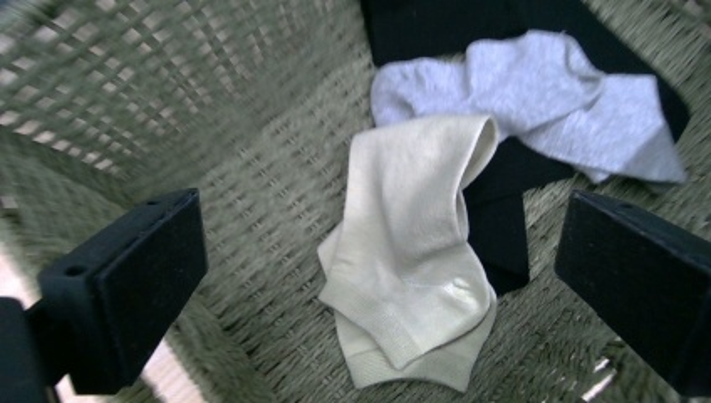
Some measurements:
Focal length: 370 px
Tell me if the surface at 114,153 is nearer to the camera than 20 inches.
yes

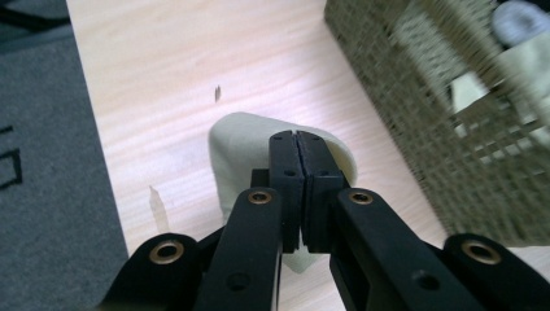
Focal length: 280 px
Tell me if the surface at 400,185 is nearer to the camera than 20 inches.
yes

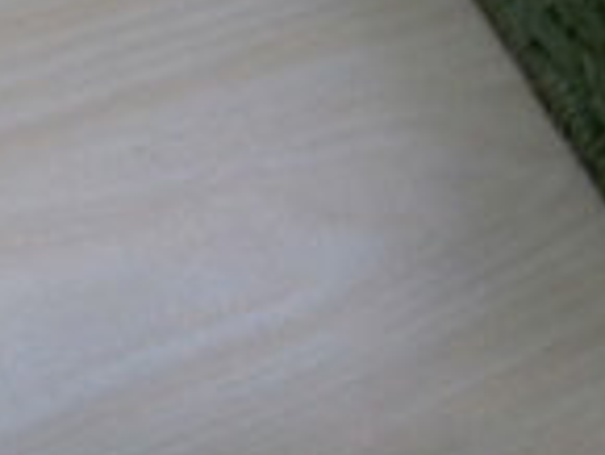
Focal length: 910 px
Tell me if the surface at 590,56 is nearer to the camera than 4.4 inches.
no

